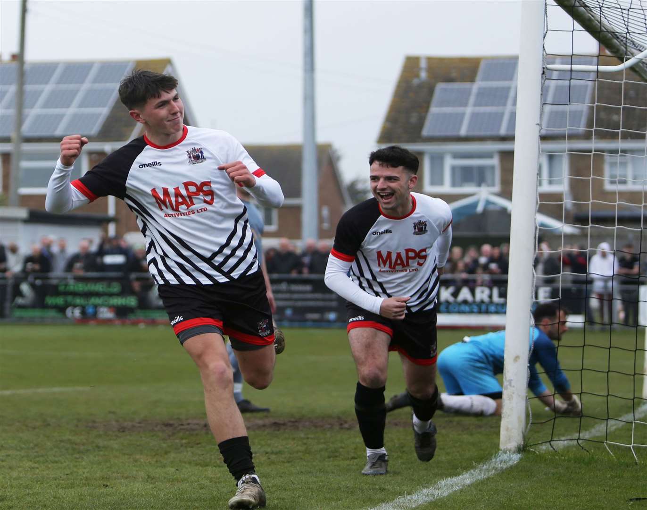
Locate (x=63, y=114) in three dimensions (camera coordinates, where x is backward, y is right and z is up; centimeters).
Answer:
(-7544, -1034, 560)

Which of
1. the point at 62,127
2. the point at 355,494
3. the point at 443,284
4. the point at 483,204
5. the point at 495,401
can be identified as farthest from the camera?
the point at 62,127

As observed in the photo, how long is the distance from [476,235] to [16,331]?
908 inches

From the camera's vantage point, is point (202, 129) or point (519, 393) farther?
point (519, 393)

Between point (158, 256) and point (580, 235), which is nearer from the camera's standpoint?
point (158, 256)

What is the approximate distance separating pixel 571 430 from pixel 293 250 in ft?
90.5

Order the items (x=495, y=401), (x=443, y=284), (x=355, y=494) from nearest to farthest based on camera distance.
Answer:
(x=355, y=494) < (x=495, y=401) < (x=443, y=284)

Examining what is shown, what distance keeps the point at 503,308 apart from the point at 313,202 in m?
10.8

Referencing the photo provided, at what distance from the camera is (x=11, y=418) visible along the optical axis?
16.7m

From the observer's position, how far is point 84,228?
62.1 metres

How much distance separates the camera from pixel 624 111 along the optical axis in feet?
211

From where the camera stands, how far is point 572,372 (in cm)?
2462

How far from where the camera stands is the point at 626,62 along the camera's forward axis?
13961mm

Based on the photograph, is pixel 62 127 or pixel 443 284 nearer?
pixel 443 284

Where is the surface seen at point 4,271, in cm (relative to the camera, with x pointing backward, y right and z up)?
(-4572, -770, -40)

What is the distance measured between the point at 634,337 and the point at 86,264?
46.1 feet

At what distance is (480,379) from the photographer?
17.6 metres

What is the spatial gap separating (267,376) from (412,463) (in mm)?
2118

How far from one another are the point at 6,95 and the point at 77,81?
3.14 meters

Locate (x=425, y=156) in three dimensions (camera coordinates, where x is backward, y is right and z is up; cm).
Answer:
(-7962, 427, 415)

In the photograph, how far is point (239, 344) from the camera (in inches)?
422

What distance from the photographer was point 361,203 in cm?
1212

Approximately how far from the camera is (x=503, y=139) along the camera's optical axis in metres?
75.4
